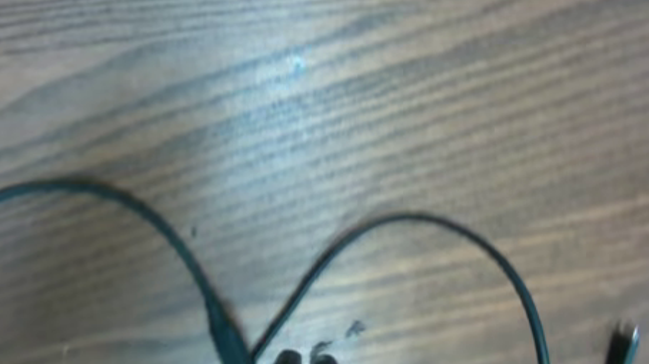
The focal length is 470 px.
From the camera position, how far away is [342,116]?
221 mm

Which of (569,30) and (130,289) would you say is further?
(569,30)

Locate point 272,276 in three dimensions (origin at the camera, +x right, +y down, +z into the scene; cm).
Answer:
(-2.5, 4.5, 21.8)

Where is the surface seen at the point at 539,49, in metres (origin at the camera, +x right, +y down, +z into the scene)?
(0.111, -0.069, 0.247)

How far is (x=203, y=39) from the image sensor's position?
20.2 centimetres

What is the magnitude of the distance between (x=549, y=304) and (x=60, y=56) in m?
0.28

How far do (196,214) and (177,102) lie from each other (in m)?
0.05

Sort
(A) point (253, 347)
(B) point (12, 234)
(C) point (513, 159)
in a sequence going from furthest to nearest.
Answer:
(C) point (513, 159), (A) point (253, 347), (B) point (12, 234)

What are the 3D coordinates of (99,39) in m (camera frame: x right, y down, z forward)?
(-0.093, -0.059, 0.191)

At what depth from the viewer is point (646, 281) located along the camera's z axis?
281 mm

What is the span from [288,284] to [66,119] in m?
0.12

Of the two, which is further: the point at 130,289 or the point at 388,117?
the point at 388,117

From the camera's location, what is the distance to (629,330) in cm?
28.0

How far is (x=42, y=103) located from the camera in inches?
7.38

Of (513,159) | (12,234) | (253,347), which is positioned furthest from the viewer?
(513,159)

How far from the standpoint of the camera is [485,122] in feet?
0.79

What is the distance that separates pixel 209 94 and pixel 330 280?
4.09 inches

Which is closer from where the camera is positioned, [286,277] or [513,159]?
[286,277]

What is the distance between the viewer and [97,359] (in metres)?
0.20

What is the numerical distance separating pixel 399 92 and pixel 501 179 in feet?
0.24

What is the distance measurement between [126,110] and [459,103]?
0.515 feet

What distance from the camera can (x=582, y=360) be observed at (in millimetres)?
273

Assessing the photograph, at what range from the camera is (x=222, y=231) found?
0.21 meters
